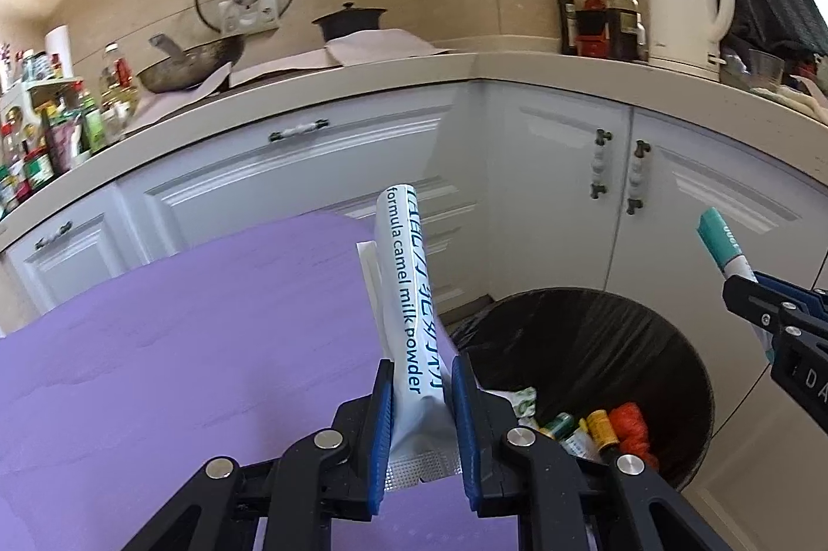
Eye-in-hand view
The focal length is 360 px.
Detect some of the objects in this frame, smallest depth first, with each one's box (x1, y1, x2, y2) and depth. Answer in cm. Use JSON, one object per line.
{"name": "black trash bin", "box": [452, 288, 714, 489], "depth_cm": 38.0}
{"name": "frying pan", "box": [138, 33, 245, 93], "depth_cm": 56.5}
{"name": "black cooking pot", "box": [313, 2, 387, 42], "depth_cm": 71.9}

